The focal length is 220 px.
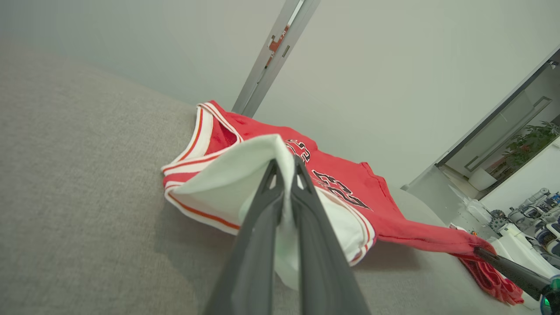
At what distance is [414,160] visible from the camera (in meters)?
1.03

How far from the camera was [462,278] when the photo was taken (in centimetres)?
37.8

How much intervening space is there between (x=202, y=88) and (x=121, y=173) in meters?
0.50

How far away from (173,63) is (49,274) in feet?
1.90

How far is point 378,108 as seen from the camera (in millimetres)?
805

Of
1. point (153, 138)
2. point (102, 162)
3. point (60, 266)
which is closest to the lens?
point (60, 266)

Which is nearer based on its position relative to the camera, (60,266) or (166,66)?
(60,266)

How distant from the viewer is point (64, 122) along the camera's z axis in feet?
0.64

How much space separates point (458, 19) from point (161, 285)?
98.1 centimetres

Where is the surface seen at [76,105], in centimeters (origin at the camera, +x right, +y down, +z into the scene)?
(-21.7, -4.7, 21.8)

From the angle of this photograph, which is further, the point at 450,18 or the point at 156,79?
the point at 450,18

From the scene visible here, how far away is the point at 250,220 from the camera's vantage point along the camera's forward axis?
0.225ft

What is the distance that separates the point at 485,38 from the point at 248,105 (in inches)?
34.02

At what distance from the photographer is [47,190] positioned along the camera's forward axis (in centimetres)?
14.5

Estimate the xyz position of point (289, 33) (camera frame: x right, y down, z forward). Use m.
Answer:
(0.025, -0.325, 0.591)

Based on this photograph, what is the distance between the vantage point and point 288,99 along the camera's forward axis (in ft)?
2.33

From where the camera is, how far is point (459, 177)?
3872 mm

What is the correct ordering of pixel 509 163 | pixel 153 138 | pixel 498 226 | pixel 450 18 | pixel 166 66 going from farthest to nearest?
pixel 509 163, pixel 498 226, pixel 450 18, pixel 166 66, pixel 153 138

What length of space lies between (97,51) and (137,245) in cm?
61.0

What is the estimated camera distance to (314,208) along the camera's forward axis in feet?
0.24

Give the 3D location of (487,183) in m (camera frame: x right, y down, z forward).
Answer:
(3.710, 0.620, 3.686)

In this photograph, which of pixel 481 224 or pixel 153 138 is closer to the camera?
pixel 153 138

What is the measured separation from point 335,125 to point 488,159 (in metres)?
4.66
